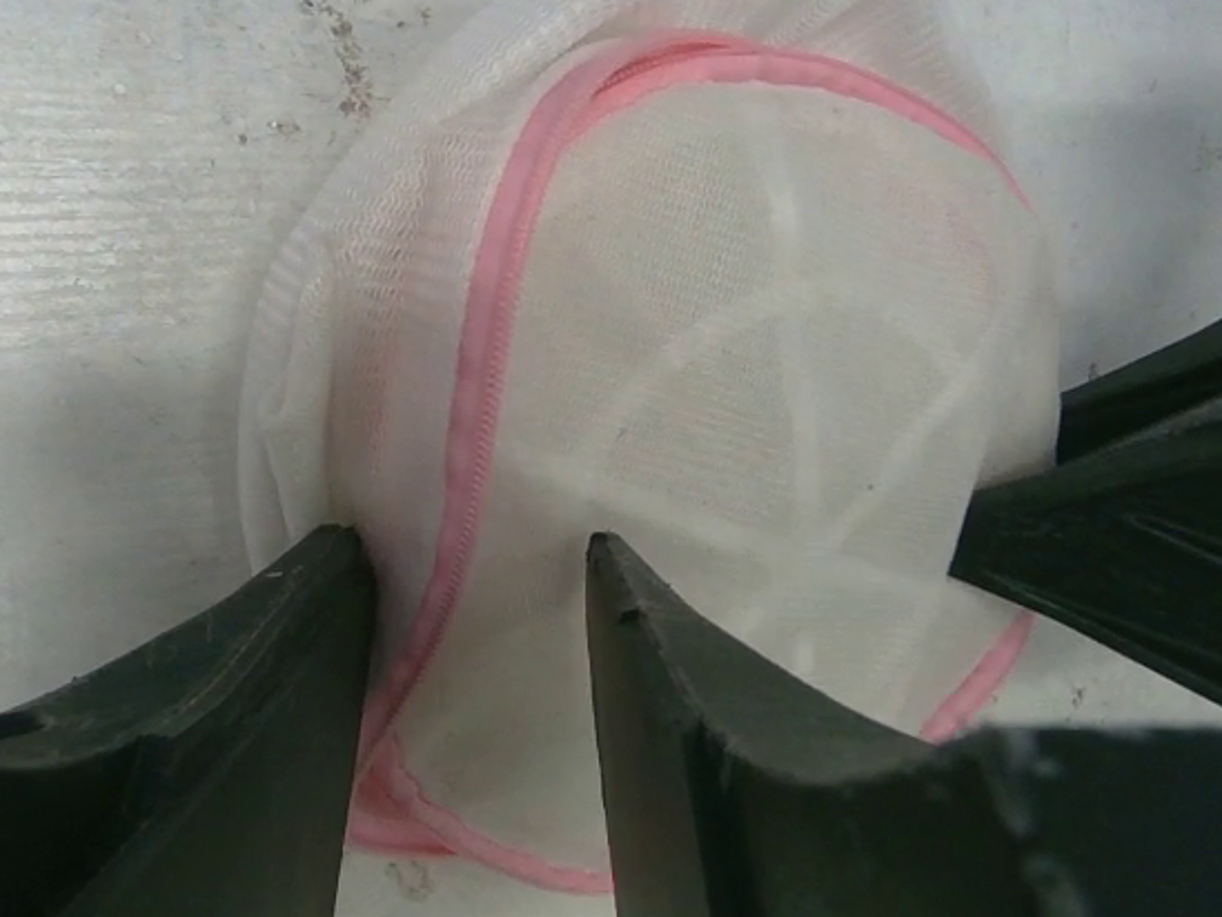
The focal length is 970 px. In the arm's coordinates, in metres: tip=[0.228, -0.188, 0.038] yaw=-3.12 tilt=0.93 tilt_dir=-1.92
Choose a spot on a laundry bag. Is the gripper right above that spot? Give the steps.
Laundry bag: pixel (657, 314)
Spot straight below the gripper: (471, 548)
Offset right in the picture ≈ 0.027 m
Offset up in the picture ≈ 0.036 m
Picture right, in the arm's axes = (cos(yaw), sin(yaw)) = (cos(-3.12), sin(-3.12)) = (-1.000, -0.022)
Picture up, in the arm's axes = (-sin(yaw), cos(yaw)) = (0.022, -1.000)
Move = offset right × picture right + offset up × picture up = 0.027 × (-1.000, -0.022) + 0.036 × (0.022, -1.000) = (-0.026, -0.037) m
Goal = tip + move = (0.228, -0.188) + (-0.026, -0.037) = (0.202, -0.225) m
Distance to move = √((-0.026)² + (-0.037)²) = 0.045 m
Lined up (within 0.02 m)? 0.045 ≥ 0.02, so no
